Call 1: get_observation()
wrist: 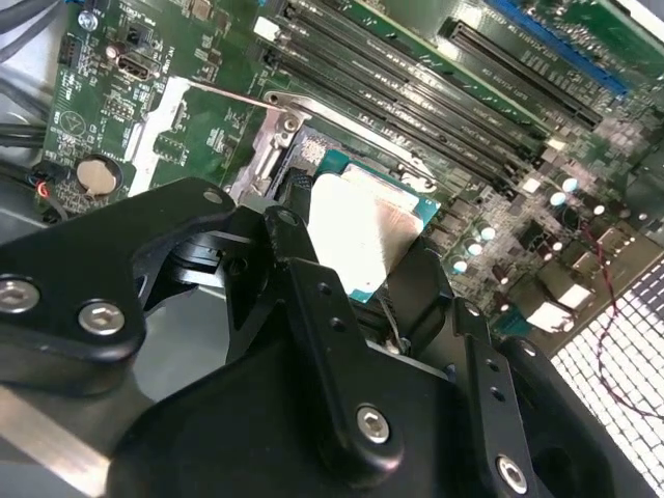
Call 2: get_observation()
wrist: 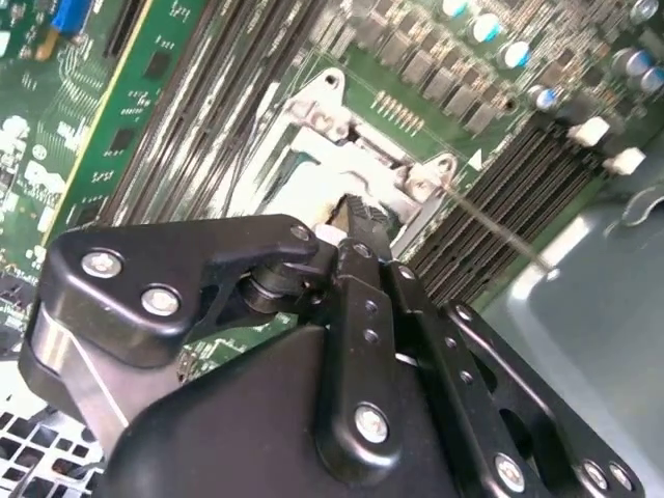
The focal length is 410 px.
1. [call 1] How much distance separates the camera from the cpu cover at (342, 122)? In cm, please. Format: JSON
{"result_cm": 20.7}
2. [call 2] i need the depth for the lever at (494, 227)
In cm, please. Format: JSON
{"result_cm": 17.8}
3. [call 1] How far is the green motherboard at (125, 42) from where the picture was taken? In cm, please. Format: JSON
{"result_cm": 18.6}
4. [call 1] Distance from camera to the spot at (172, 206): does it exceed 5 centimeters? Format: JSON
{"result": true}
